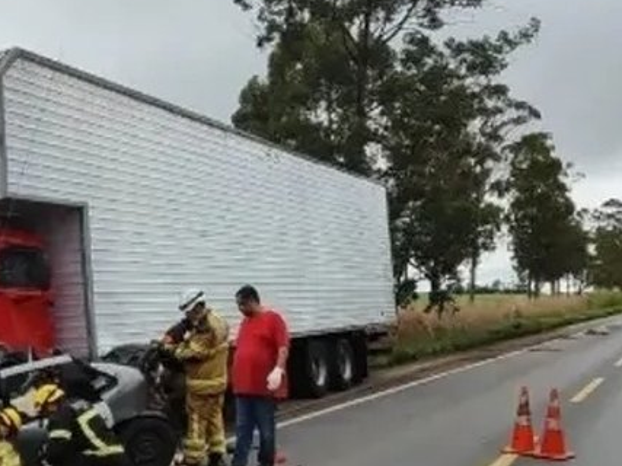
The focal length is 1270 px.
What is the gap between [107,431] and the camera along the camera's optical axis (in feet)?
32.8

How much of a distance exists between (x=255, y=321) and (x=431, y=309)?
31.0m

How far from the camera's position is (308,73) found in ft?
123

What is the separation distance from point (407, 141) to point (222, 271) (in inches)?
794

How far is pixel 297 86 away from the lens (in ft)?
124

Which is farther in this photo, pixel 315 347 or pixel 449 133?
pixel 449 133

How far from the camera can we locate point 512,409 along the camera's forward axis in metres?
18.3

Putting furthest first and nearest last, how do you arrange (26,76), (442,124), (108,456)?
(442,124) > (26,76) > (108,456)

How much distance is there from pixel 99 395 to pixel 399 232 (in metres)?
26.7

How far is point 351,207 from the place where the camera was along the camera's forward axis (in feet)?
80.6

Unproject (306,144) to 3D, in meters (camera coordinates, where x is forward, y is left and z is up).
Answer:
(36.99, 0.12, 2.58)

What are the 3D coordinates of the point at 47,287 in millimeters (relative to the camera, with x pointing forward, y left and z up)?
(13773, 2831, -586)

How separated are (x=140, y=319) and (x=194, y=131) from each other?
10.9 ft

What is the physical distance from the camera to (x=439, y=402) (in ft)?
65.1

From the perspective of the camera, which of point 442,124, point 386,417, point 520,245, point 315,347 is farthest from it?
point 520,245

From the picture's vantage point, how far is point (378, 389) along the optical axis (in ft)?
75.1

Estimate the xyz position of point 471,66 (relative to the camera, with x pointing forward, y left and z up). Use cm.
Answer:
(3918, -499, 520)

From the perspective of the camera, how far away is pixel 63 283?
14104 millimetres

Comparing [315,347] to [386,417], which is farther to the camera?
[315,347]

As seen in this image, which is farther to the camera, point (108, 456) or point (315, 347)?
point (315, 347)

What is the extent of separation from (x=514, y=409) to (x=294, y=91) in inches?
822

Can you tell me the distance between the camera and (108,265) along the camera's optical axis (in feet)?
47.4

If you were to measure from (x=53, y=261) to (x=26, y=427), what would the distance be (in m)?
4.37
